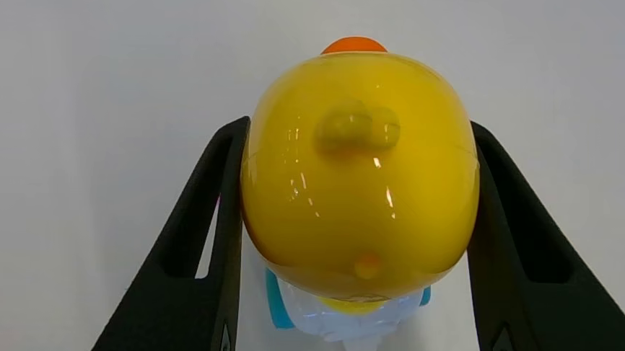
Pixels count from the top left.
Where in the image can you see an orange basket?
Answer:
I'd need a view that shows the orange basket, and this one doesn't.
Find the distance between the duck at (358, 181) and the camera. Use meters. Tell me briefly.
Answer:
Relative to the camera, the duck at (358, 181) sits at a depth of 0.093 m.
